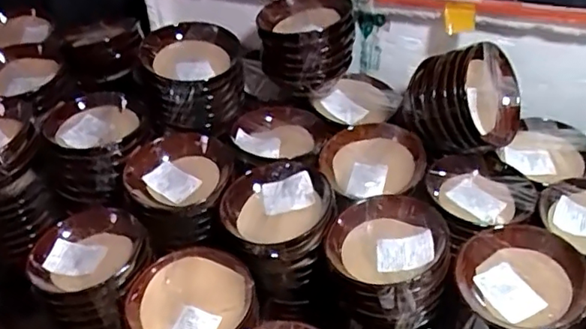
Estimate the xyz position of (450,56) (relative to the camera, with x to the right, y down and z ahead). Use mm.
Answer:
(222, -152, 794)

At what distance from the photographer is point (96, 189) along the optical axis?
31.22 inches

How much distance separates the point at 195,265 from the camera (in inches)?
27.44

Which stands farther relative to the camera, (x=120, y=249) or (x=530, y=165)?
(x=530, y=165)

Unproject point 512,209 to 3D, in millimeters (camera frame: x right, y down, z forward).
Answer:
(287, 59, 738)

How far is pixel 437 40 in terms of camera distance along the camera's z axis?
2.890ft

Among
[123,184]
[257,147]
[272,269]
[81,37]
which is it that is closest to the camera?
[272,269]

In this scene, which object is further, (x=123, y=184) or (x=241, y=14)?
(x=241, y=14)

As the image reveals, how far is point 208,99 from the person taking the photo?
81.8cm

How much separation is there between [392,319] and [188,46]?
47.8 cm

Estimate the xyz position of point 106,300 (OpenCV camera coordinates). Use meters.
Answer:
(-0.218, 0.159, 0.675)

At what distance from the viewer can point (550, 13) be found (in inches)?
31.51

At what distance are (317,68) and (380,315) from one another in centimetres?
36.3

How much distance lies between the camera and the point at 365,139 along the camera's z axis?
809 mm

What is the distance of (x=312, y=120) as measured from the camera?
873mm

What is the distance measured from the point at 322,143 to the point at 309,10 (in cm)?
22.3

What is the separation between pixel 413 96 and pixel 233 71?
25.4 centimetres

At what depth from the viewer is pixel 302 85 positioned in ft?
2.793

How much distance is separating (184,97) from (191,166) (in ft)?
0.316

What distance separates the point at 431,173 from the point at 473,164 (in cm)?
6.9

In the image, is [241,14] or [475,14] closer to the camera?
[475,14]

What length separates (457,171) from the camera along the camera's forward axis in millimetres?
788

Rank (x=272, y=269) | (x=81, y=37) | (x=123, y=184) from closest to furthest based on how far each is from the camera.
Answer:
(x=272, y=269) → (x=123, y=184) → (x=81, y=37)
